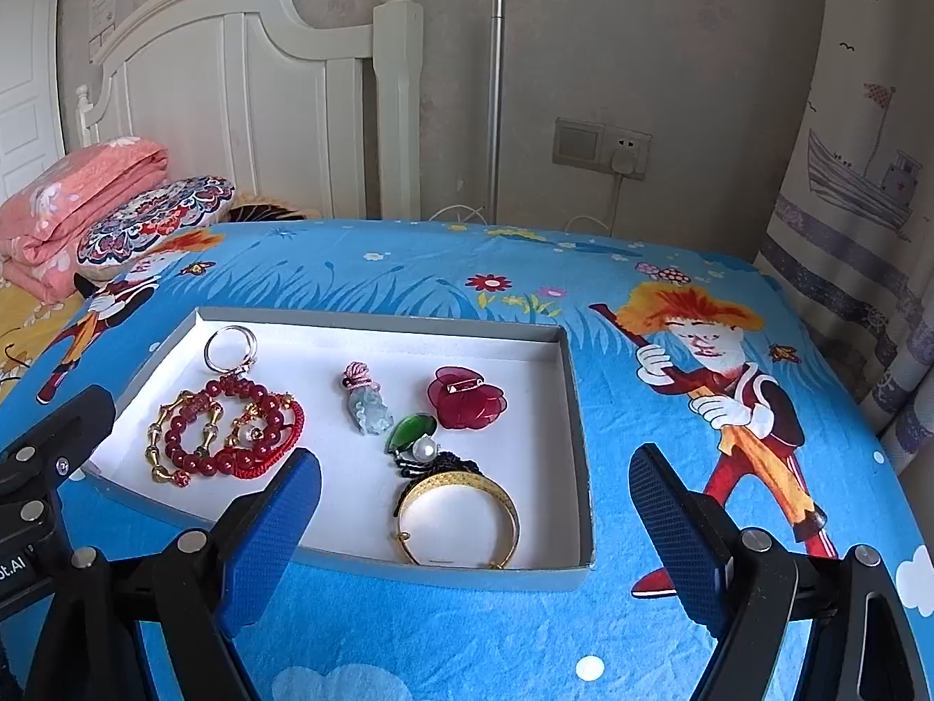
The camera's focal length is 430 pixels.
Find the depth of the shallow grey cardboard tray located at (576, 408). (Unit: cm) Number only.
23.0

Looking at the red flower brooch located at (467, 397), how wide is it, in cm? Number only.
4.4

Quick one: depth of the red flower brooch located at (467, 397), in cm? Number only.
24.1

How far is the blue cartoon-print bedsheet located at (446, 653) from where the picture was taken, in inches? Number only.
5.8

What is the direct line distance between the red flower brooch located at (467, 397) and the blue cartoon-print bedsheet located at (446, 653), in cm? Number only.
13.8

